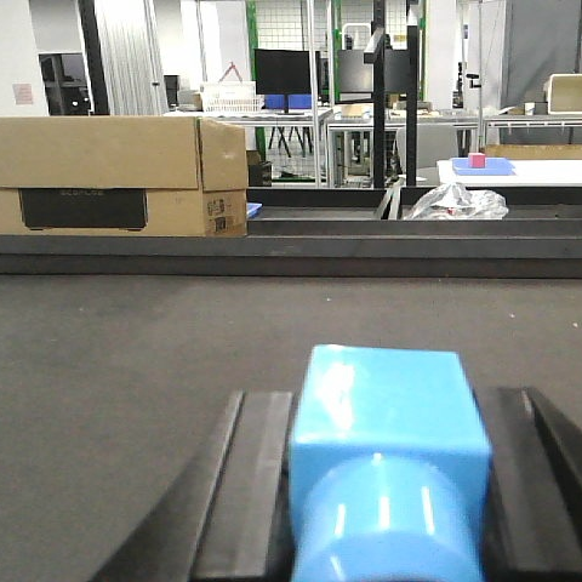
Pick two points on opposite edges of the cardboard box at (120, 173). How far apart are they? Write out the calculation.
Physical size ≈ 21.1 cm
Edge pixels: (120, 117), (120, 234)
Size in pixels = 234 - 117 = 117 px
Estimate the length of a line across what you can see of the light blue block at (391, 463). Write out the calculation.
Physical size ≈ 2.8 cm
Edge pixels: (290, 463), (489, 463)
Size in pixels = 489 - 290 = 199 px
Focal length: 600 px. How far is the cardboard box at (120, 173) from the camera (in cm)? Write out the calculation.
Depth = focal length * physical size / size in pixels = 600 * 21.1 / 117 = 108.2 cm
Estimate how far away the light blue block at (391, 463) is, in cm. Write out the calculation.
Depth = focal length * physical size / size in pixels = 600 * 2.8 / 199 = 8.4 cm
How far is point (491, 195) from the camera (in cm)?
175.3
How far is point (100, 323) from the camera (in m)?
0.91
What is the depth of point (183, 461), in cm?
59.7
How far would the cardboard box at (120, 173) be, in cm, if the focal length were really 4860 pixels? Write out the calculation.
Depth = focal length * physical size / size in pixels = 4860 * 21.1 / 117 = 876.5 cm
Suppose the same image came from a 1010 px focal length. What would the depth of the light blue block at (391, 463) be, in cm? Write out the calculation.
Depth = focal length * physical size / size in pixels = 1010 * 2.8 / 199 = 14.2 cm
